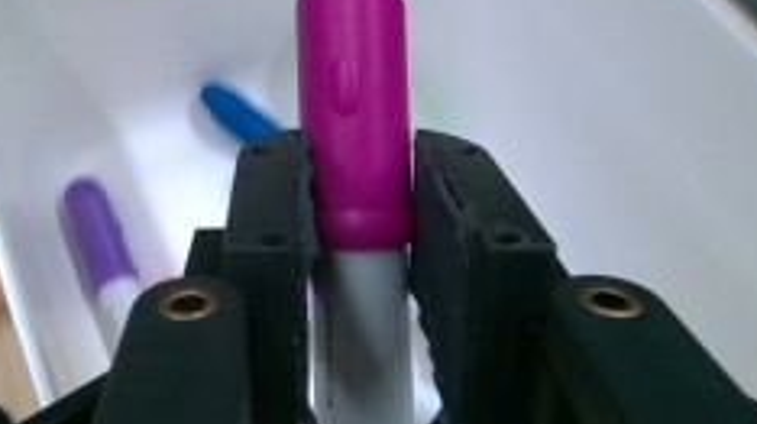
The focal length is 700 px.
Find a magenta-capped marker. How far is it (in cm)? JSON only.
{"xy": [351, 8], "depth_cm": 11.3}
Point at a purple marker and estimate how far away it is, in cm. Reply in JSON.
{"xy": [98, 247], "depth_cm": 25.3}
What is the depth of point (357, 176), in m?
0.104
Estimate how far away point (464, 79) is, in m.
0.278
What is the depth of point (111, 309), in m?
0.245
